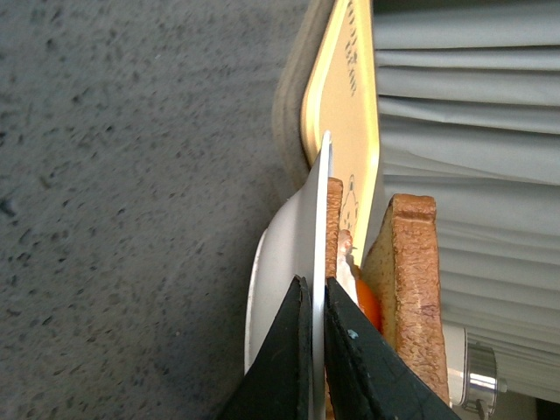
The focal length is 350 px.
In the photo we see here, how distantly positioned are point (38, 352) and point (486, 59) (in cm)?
56.9

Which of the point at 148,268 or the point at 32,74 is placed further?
the point at 148,268

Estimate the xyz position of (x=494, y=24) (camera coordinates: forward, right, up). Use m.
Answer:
(0.439, 0.273, 0.240)

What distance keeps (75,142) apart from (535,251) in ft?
3.323

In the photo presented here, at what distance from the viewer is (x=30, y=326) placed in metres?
0.080

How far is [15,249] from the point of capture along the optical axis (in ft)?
0.249

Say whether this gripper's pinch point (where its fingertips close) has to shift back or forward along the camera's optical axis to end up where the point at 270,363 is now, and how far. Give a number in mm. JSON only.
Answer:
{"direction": "back", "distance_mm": 35}

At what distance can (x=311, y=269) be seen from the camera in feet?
0.307

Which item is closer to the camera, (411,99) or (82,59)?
(82,59)

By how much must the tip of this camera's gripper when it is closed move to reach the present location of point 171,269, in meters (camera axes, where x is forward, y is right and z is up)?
(0.023, -0.048, 0.002)

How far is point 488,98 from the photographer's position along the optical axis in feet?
1.681

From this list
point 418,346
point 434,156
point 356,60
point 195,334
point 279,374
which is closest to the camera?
point 279,374

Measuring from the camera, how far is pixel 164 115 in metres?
0.115

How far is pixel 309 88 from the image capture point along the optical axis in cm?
22.7

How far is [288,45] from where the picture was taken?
0.674 feet

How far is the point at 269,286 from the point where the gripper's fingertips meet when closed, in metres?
0.023

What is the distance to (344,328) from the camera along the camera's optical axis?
0.077 m

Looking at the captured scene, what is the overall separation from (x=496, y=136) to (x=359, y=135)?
31.6 cm

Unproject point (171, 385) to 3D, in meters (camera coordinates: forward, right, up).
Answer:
(0.129, -0.040, -0.064)

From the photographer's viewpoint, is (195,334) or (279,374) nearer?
(279,374)

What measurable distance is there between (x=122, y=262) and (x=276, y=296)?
49mm

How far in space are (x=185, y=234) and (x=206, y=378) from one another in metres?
0.066

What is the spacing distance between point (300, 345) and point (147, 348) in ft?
0.224

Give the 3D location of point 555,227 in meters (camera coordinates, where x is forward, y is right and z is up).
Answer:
(0.706, 0.562, -0.029)

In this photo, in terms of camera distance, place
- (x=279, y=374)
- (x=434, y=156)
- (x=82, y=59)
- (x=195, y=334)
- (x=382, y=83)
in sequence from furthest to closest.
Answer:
(x=434, y=156) > (x=382, y=83) > (x=195, y=334) > (x=82, y=59) > (x=279, y=374)

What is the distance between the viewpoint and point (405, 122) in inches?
24.74

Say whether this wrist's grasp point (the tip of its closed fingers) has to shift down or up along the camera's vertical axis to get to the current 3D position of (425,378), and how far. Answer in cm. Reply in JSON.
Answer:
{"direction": "down", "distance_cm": 3.0}
